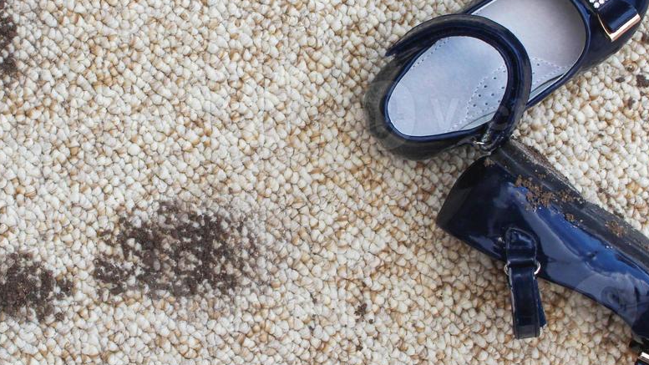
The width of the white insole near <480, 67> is 5 centimeters.
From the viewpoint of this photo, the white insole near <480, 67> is 62 centimeters away.
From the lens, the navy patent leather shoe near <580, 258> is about 60 centimeters away.
